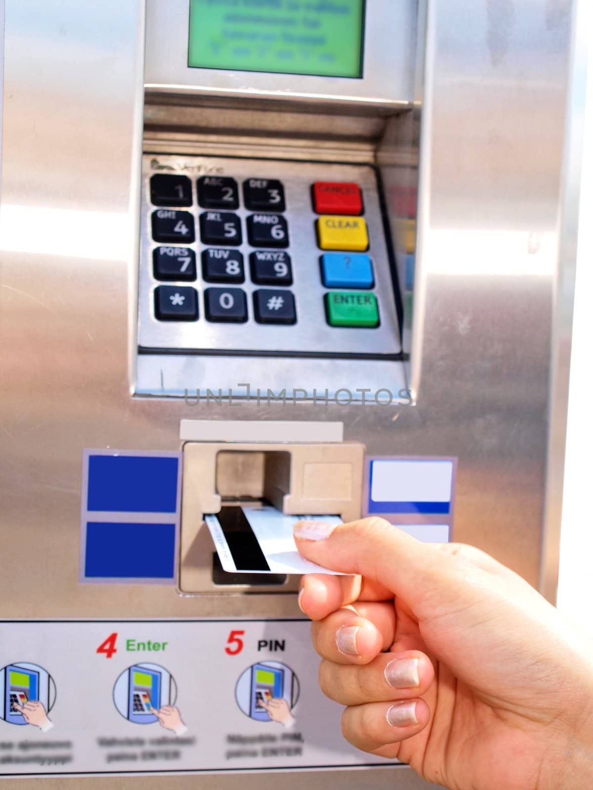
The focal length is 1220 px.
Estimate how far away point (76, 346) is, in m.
0.51
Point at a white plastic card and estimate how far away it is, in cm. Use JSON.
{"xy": [266, 538], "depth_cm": 50.0}
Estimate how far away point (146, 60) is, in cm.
53.0
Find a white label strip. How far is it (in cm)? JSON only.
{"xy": [260, 430], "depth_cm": 52.0}
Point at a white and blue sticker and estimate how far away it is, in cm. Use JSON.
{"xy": [130, 516], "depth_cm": 51.7}
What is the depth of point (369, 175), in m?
0.58
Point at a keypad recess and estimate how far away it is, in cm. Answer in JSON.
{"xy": [264, 258], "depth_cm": 54.4}
